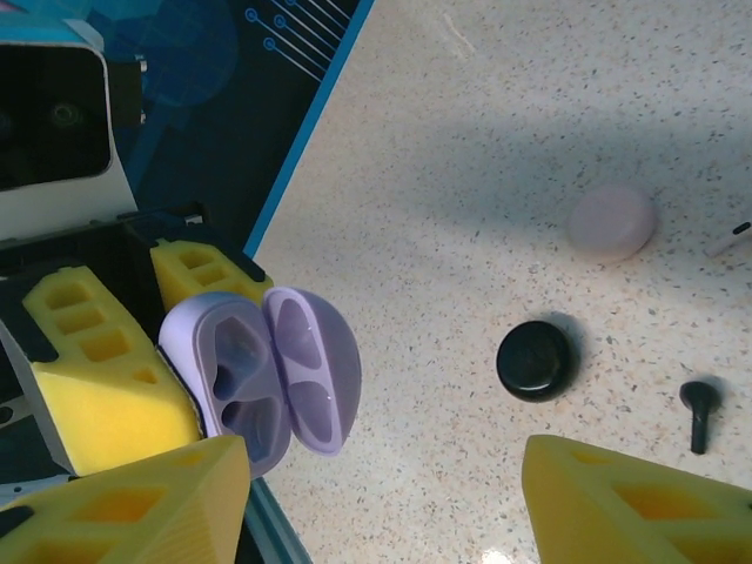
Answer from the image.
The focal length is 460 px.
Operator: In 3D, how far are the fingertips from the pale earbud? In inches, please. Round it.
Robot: About 9 inches
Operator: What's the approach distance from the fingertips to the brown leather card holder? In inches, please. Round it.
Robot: No brown leather card holder in view
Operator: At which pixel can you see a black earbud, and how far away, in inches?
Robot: [699, 409], 8 inches
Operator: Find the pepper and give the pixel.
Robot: Pepper not visible
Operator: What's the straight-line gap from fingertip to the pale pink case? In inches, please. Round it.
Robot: About 9 inches
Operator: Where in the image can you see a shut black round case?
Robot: [537, 361]
